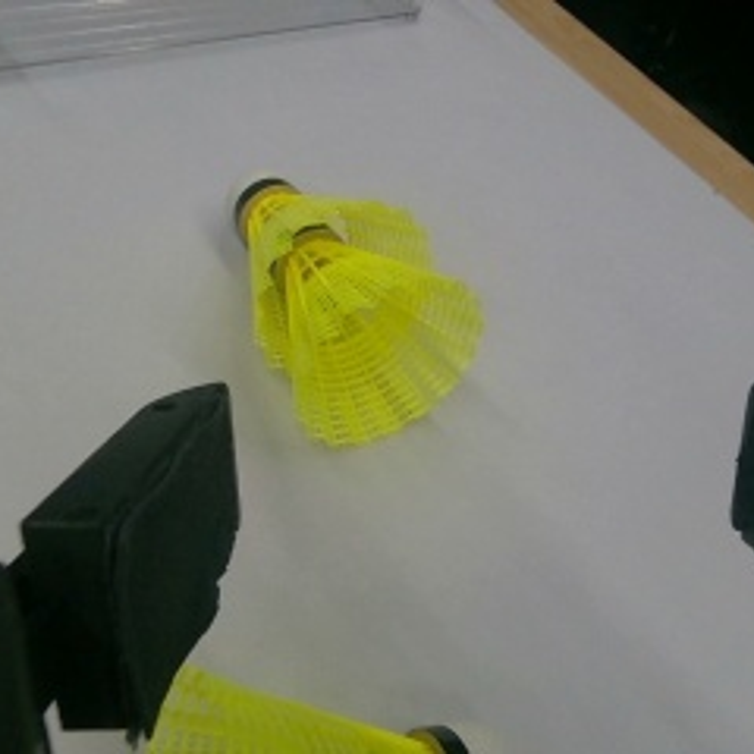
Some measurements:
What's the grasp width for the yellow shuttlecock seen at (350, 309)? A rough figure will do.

6 centimeters

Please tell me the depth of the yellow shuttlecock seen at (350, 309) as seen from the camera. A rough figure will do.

22 centimeters

